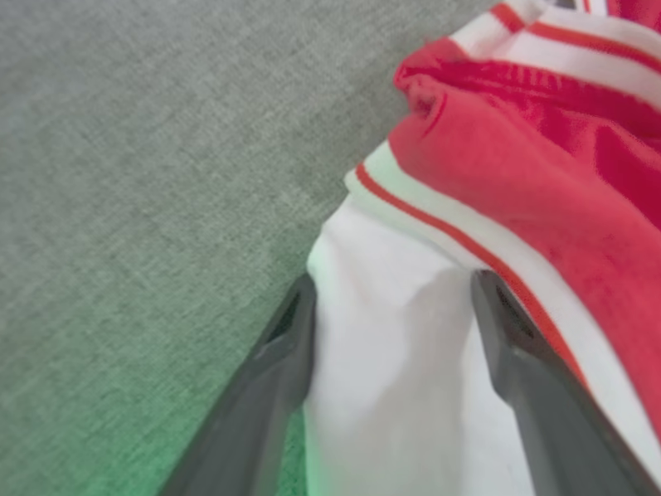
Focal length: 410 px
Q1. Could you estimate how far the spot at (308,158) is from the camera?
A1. 4.9 inches

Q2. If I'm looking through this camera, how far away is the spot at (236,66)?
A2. 5.0 inches

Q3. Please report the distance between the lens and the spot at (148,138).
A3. 4.8 inches

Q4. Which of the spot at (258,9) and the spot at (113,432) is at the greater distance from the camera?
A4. The spot at (258,9)

